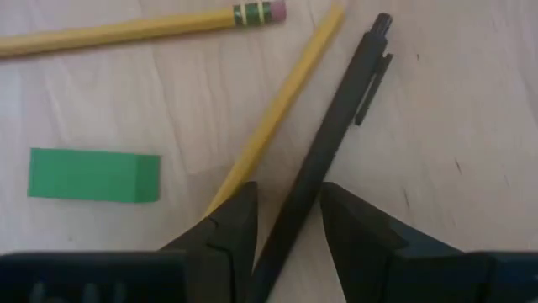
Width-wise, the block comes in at 1.9 cm.
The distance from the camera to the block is 10.5 cm.
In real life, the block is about 5.0 cm long.
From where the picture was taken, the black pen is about 10.1 cm away.
